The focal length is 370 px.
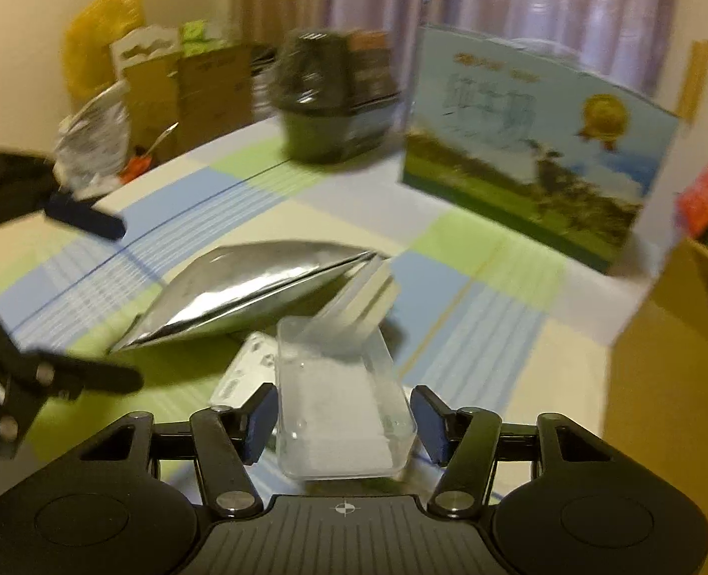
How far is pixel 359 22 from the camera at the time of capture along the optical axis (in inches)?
45.24

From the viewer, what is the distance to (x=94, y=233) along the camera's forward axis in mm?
176

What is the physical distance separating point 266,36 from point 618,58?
1.41m

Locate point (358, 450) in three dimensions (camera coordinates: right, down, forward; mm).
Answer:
(2, 56, 120)

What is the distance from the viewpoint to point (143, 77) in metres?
0.87

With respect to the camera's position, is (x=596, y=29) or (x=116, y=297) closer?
(x=116, y=297)

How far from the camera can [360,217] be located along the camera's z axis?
38.0 centimetres

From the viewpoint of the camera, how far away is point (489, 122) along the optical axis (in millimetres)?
337

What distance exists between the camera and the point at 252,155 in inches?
18.71

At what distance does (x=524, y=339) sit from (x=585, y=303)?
10.1 cm

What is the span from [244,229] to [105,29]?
124.7cm

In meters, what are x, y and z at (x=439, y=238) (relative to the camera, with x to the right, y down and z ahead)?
(0.086, -0.049, 0.367)

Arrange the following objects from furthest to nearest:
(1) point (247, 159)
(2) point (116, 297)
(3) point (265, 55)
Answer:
(3) point (265, 55)
(1) point (247, 159)
(2) point (116, 297)

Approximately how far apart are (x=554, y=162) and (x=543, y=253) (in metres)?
0.10

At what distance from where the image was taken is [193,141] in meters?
1.01

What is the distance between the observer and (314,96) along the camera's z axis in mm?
380

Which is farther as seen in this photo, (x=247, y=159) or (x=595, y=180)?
(x=247, y=159)

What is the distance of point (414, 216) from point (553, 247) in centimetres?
16.1

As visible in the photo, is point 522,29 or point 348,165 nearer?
point 348,165

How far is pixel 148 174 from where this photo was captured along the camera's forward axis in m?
0.43

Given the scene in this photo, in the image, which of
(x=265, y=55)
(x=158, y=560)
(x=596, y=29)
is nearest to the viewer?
(x=158, y=560)

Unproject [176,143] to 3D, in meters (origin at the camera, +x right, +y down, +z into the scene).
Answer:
(-0.517, -0.428, 0.953)

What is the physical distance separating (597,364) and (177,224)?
1.371 ft
